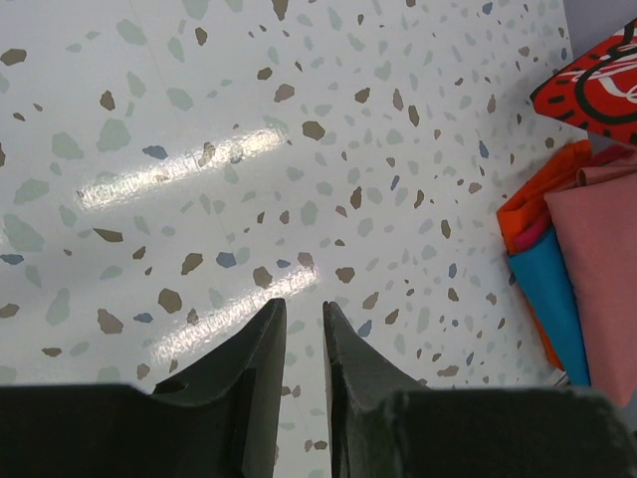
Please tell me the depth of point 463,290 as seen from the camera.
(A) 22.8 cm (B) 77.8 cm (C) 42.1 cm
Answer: C
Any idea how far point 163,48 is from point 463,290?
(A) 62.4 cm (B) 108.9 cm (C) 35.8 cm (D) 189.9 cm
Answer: C
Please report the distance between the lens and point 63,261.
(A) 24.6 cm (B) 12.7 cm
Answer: A
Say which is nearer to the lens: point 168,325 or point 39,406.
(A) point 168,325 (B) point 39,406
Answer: B
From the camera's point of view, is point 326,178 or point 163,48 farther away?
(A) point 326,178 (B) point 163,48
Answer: A
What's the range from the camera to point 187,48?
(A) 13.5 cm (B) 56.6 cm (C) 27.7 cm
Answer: C
